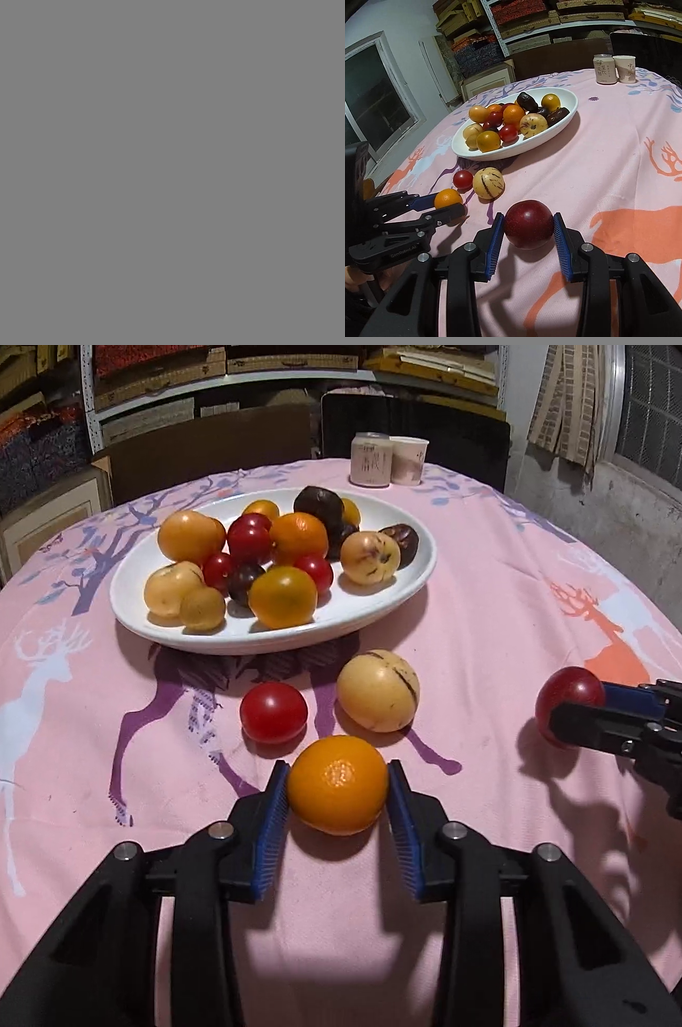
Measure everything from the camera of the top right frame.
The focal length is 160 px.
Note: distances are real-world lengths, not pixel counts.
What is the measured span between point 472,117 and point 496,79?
4.152 ft

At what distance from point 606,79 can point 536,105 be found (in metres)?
0.278

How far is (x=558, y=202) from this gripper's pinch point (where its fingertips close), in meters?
0.043

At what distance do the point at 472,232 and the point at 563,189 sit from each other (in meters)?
0.114

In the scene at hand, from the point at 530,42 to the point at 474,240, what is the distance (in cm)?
151.5

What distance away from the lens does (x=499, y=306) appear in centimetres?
9.5

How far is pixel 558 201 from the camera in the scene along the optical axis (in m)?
0.156

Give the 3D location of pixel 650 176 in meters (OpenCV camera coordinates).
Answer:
(0.150, 0.007, 0.129)

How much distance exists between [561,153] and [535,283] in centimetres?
16.3

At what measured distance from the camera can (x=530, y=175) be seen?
201 mm

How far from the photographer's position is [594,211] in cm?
11.7

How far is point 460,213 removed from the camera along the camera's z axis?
0.570 feet

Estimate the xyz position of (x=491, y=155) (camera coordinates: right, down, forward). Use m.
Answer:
(-0.029, -0.018, 0.207)

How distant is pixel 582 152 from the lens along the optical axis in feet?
0.640

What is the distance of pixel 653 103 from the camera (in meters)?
0.207

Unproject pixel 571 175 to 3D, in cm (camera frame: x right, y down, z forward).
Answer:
(6.6, 0.8, 17.5)

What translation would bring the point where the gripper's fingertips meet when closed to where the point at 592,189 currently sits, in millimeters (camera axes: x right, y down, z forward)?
(66, -22, 22)

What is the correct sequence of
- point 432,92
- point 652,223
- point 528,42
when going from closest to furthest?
point 652,223, point 528,42, point 432,92

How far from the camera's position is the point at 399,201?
0.532ft

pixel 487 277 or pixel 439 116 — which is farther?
pixel 439 116

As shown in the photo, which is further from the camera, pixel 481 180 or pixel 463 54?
pixel 463 54

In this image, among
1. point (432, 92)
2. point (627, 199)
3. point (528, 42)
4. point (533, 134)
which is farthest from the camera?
point (432, 92)

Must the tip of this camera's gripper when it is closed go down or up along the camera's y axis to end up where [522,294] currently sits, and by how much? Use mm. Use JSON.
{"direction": "down", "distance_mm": 56}

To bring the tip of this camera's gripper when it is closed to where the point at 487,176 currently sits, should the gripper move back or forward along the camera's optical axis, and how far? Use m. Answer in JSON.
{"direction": "forward", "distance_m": 0.061}

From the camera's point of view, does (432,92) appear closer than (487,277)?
No

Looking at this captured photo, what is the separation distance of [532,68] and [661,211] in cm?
141.5

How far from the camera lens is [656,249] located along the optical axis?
79 millimetres
